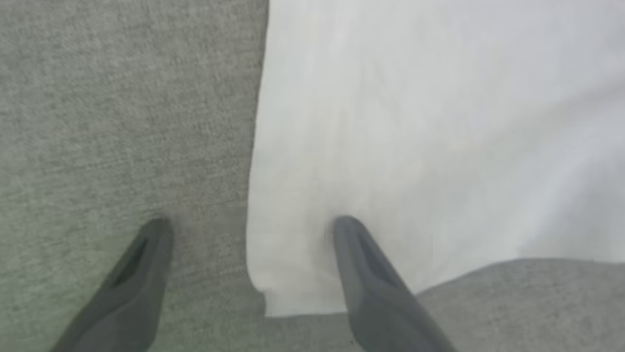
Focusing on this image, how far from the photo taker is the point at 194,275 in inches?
3.89

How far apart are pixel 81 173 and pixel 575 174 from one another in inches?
5.34

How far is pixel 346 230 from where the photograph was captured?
0.098 metres

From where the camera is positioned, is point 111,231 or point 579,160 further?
point 579,160

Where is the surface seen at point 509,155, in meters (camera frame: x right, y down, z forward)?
(0.055, -0.006, 0.121)

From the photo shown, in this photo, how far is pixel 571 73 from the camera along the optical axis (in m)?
0.130

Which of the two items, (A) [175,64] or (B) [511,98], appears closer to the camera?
(A) [175,64]

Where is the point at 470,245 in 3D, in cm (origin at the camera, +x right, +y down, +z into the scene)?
(4.3, 1.9, 11.7)

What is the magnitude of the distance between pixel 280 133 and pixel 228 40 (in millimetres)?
28

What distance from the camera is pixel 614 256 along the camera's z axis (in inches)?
5.03

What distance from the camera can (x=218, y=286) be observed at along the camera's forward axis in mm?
100

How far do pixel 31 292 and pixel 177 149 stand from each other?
1.94 inches

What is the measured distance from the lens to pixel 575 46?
0.131 meters

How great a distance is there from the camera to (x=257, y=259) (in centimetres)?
10.3

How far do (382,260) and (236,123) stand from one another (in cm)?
4.9

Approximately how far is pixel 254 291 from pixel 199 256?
16mm

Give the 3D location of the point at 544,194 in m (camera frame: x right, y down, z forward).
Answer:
(0.066, 0.005, 0.123)

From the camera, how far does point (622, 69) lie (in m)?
0.134

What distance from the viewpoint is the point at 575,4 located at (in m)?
0.132

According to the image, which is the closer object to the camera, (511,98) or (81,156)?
(81,156)

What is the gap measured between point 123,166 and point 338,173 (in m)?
0.054
